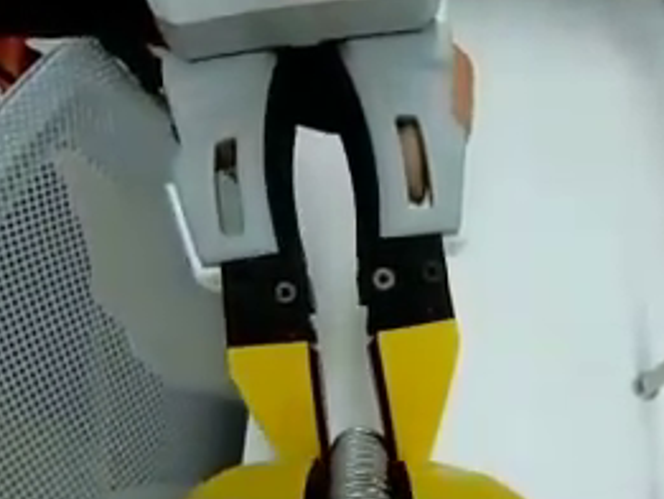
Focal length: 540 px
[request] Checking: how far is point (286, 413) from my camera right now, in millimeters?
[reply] The depth is 127 millimeters.
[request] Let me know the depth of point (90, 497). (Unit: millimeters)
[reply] Roughly 222 millimeters.
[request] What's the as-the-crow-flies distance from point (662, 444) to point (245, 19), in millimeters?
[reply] Estimated: 284 millimeters.
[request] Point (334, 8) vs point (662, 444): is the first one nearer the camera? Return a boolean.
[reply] True
